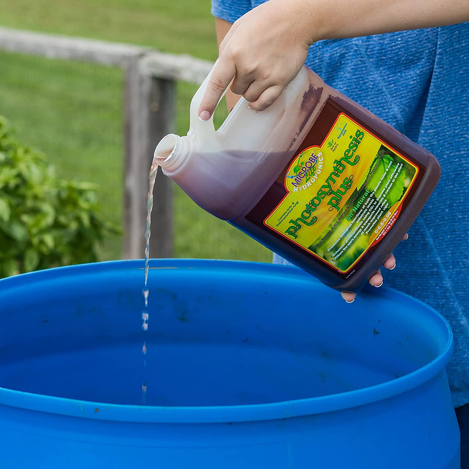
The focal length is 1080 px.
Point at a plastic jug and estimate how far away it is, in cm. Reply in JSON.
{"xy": [307, 178], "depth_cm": 127.0}
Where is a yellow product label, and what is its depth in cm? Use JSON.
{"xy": [342, 194], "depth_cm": 128.8}
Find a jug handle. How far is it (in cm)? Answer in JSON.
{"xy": [196, 104], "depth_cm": 127.3}
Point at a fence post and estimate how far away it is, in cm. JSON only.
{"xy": [139, 158], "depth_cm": 302.5}
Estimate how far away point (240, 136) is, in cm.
128.1
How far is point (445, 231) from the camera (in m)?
1.453
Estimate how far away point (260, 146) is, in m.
1.272
